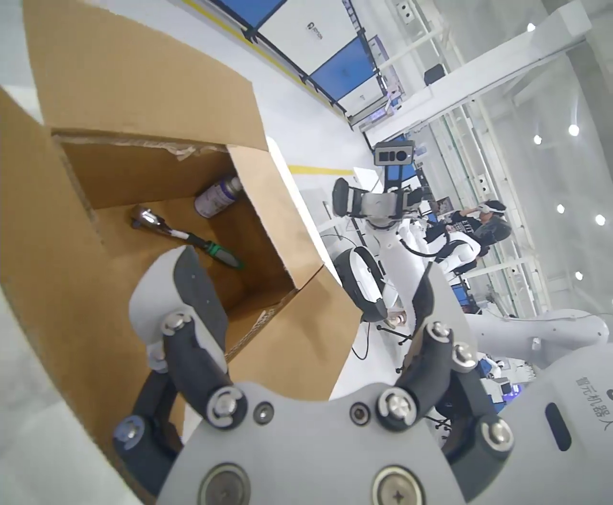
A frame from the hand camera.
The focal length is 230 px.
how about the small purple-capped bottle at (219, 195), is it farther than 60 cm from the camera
No

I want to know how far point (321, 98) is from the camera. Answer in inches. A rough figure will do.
162 in

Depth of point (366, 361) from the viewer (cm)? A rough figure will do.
220 cm

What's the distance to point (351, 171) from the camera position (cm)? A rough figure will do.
425 cm

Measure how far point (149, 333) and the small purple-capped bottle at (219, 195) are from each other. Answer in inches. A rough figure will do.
14 in

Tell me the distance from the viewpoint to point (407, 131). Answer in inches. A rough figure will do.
228 in

